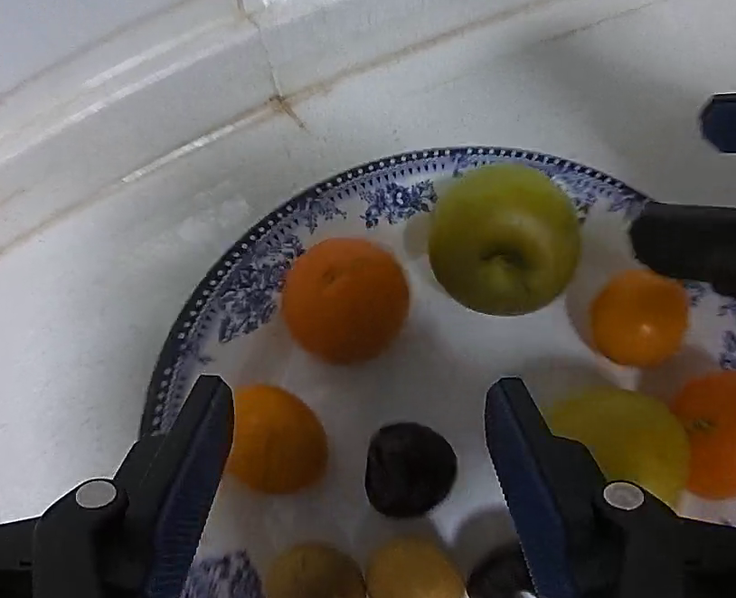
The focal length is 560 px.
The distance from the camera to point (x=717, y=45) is 0.22 meters.
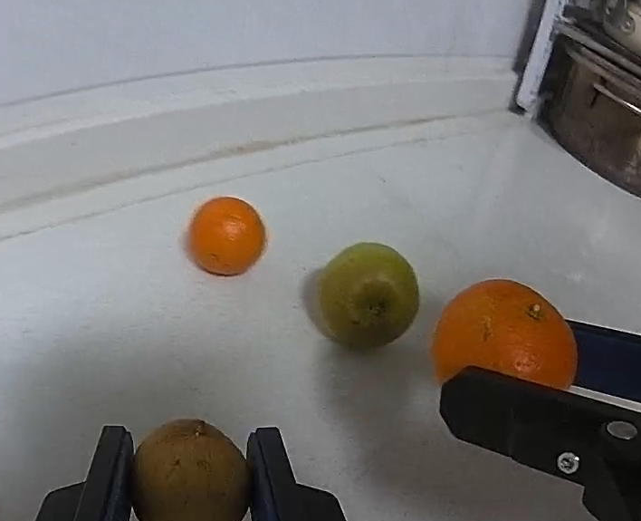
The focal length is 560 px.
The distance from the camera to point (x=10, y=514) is 0.16 meters.
